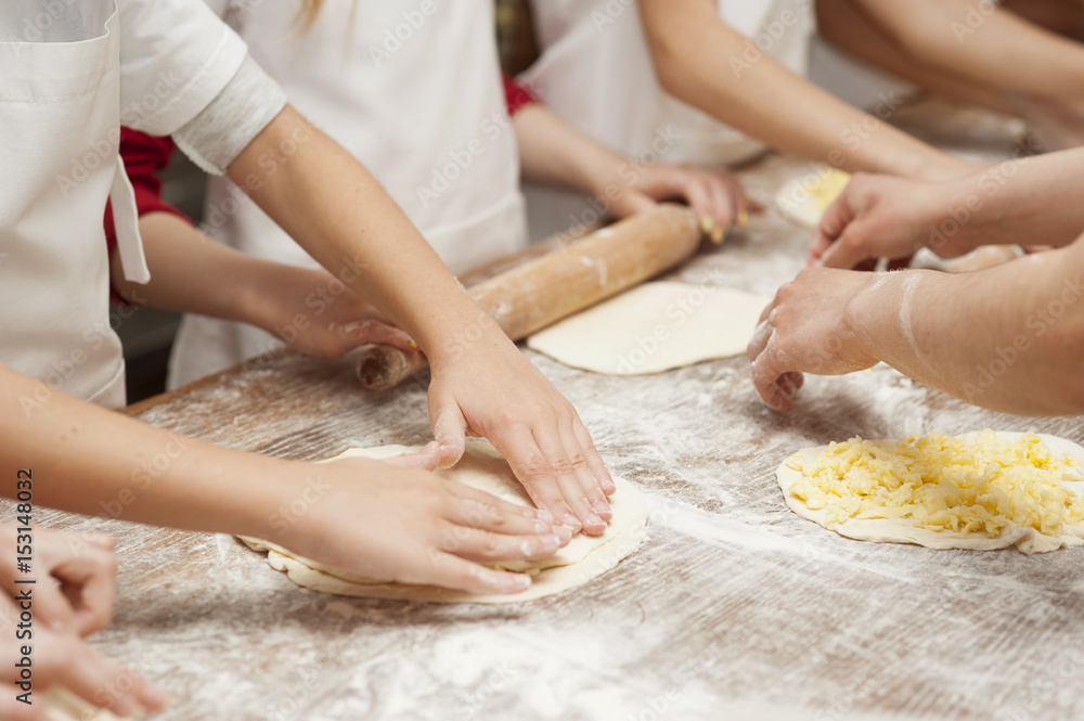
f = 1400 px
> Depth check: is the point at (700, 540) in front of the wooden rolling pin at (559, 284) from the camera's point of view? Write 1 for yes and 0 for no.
1
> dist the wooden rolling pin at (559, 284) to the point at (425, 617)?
Measured in 3D, the distance from the wooden rolling pin at (559, 284) to the point at (425, 617) is 34.8 centimeters.
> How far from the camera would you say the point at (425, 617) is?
The point at (425, 617) is at a depth of 71.7 centimeters.
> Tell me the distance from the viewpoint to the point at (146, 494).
The distance between the lens and the point at (146, 494) is 68.8 centimeters.
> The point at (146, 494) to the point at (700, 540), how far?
The estimated distance from the point at (700, 540) to the point at (146, 494) is 29.5 centimeters.
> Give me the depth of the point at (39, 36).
In this image, the depth of the point at (39, 36) is roughly 78.6 centimeters.
